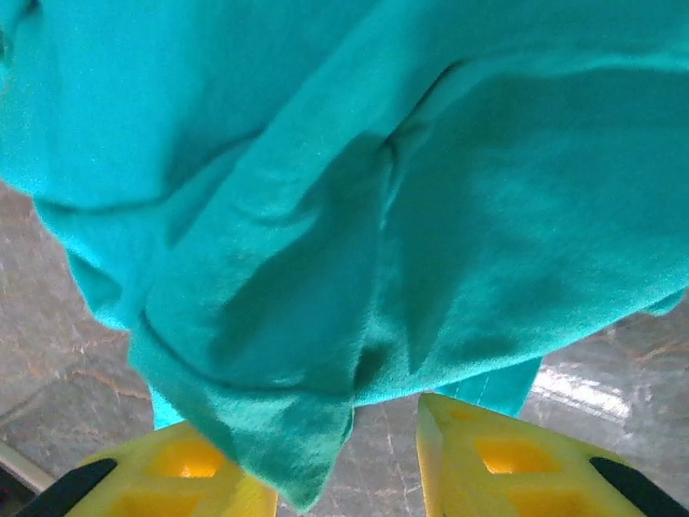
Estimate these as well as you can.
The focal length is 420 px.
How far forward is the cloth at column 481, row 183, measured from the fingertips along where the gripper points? roughly 0.019 metres
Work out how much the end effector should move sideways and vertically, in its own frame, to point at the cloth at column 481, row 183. right by 0.028 metres, up by 0.047 metres
